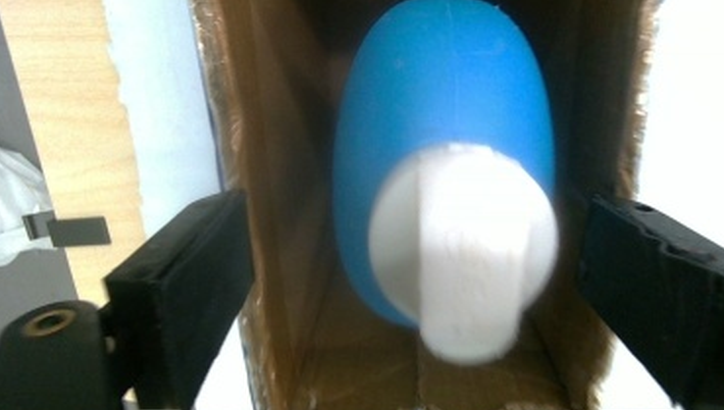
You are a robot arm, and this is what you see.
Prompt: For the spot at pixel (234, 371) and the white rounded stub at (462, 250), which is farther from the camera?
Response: The spot at pixel (234, 371).

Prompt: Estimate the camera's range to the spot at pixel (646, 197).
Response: 25.4 centimeters.

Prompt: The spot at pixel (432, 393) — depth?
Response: 12.6 centimeters.

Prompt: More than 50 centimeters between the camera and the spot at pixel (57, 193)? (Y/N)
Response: N.

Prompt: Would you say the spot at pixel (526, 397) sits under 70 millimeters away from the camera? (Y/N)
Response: N.

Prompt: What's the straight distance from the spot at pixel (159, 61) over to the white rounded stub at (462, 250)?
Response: 25.3 centimeters.

